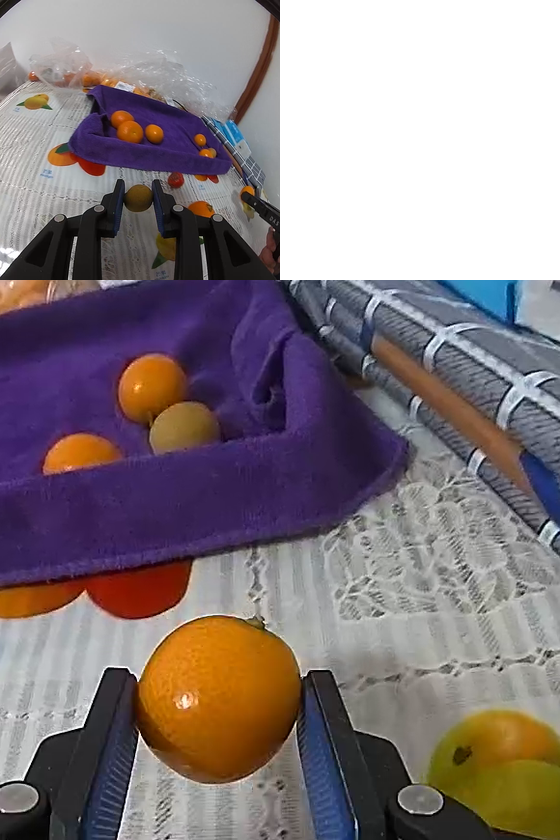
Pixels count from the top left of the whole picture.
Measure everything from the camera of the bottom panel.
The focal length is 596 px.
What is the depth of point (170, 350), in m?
0.31
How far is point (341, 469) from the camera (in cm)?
20.2
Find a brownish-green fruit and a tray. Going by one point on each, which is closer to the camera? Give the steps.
Brownish-green fruit: pixel (184, 426), depth ≈ 22.7 cm
Tray: pixel (12, 534), depth ≈ 20.2 cm
Depths: 20.2 < 22.7
Closer: tray
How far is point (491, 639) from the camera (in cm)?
16.1
